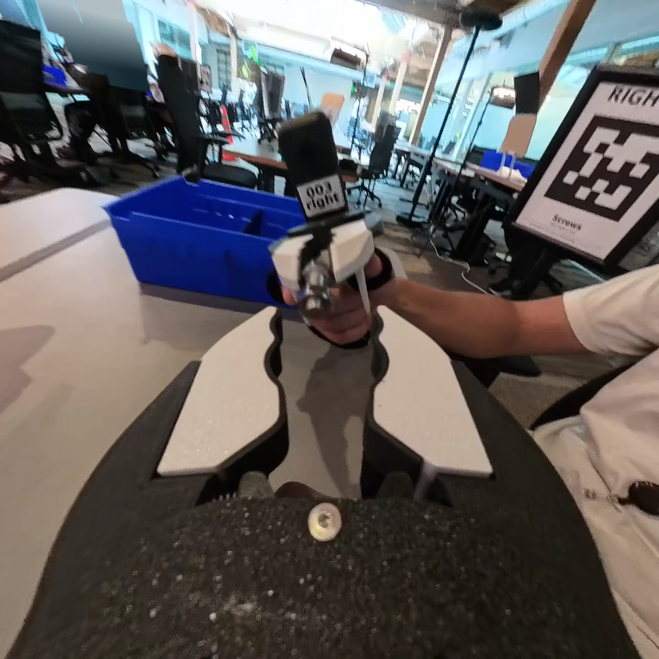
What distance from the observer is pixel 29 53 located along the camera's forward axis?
183.1 cm

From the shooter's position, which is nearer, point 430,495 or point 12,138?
point 430,495

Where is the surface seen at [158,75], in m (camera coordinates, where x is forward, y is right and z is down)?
(1.598, -0.991, -1.467)

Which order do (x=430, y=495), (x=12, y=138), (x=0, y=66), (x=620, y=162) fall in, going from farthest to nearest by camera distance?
1. (x=12, y=138)
2. (x=0, y=66)
3. (x=620, y=162)
4. (x=430, y=495)

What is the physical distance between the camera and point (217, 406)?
0.08 m

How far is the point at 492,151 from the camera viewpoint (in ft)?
8.29

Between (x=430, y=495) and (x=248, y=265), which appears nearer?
(x=430, y=495)

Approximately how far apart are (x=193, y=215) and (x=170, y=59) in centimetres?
371.0

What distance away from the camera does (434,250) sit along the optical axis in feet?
10.08

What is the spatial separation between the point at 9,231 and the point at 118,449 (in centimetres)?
60.4

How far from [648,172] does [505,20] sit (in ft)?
21.42

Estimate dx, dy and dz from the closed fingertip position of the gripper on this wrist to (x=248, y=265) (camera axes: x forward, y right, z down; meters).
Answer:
(0.222, -0.106, -0.075)

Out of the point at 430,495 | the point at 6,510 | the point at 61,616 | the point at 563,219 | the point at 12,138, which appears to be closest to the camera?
the point at 61,616

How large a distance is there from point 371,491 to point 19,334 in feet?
1.25

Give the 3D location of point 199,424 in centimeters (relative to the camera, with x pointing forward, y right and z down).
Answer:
(7.1, -3.3, 2.4)

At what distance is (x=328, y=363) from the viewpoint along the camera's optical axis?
33.6cm

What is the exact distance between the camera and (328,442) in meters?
0.26

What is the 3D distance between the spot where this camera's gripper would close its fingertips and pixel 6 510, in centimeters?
24.4

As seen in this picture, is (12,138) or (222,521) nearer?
(222,521)

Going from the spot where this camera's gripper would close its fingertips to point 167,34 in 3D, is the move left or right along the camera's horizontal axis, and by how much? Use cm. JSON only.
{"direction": "left", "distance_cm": 281.3}

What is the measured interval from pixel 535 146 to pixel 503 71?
1990 mm

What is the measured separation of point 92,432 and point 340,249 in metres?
0.25

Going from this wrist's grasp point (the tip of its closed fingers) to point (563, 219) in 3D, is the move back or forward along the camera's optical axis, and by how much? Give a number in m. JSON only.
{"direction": "forward", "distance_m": 0.470}

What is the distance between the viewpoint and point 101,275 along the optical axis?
0.39m

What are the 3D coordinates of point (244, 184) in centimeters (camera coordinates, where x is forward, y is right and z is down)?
(206.2, -63.1, -108.4)

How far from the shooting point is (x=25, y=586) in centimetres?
15.4

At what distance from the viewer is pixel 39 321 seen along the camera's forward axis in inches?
11.93
